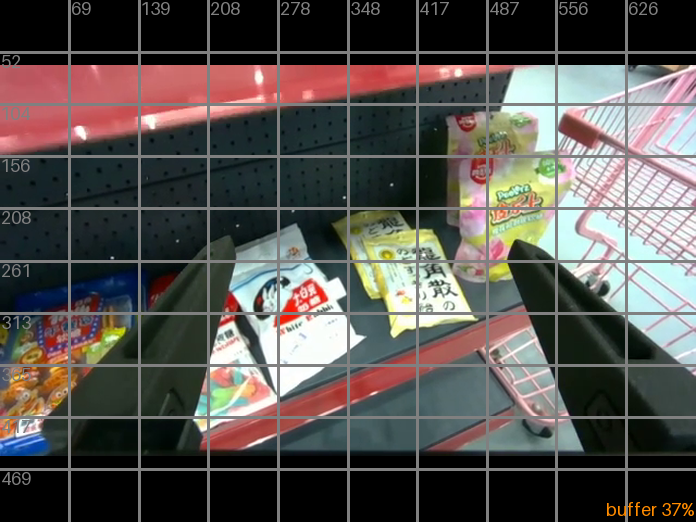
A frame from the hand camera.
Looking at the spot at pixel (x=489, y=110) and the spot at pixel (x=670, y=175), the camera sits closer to the spot at pixel (x=670, y=175).
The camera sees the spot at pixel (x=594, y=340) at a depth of 8.5cm.
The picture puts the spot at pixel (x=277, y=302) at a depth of 50.2cm.
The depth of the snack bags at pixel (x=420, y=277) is 56.1cm.
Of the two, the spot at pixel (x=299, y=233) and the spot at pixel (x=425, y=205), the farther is the spot at pixel (x=425, y=205).
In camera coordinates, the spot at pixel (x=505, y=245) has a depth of 54.7cm.
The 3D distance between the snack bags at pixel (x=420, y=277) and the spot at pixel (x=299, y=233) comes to 20.2cm.
